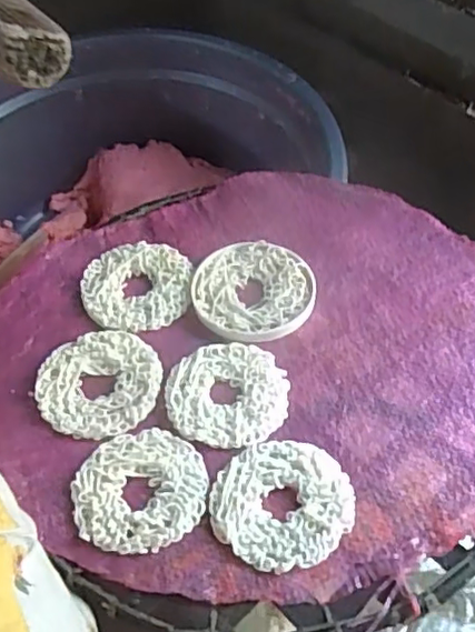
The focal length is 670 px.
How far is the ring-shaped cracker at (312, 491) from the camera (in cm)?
39.2
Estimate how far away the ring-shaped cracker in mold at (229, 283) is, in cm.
48.5
